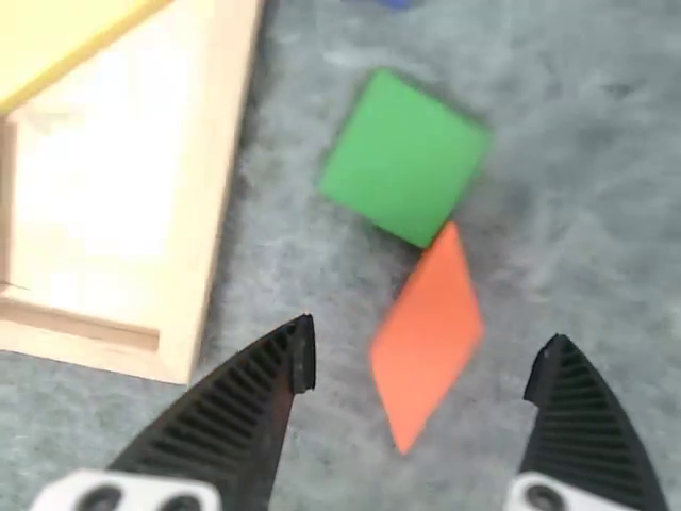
More than 9 cm wide: is that true of the green square? (Y/N)
N
